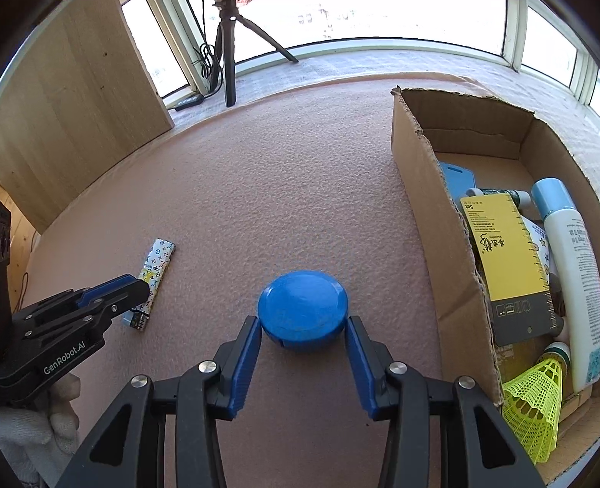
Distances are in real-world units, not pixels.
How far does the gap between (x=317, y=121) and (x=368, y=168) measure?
0.094 meters

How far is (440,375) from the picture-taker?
10.5cm

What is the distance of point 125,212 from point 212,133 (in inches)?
6.08

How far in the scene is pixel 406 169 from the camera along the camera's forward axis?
0.498 feet

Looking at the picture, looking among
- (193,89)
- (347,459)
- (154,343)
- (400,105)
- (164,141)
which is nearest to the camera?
(347,459)

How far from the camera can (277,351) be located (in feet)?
0.436

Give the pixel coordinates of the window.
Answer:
[377,17]

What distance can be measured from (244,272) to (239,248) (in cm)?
2.1

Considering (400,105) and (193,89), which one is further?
(193,89)

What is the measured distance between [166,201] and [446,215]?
25.3 centimetres

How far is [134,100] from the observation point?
0.270 m

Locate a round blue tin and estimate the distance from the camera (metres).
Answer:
(302, 313), 0.113 metres

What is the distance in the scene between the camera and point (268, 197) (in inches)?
7.63

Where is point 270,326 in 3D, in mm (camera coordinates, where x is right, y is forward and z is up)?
(-15, 111, -40)

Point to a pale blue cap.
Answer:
(553, 197)

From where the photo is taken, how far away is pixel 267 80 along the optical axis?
350 millimetres

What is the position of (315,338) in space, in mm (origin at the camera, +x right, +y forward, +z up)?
(7, 106, -44)

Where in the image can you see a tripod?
[229, 52]

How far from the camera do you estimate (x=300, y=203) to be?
184 mm

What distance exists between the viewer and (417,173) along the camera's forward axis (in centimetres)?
12.9

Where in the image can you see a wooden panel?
(71, 109)

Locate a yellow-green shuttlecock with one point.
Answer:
(535, 406)

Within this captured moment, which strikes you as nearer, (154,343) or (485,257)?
(485,257)
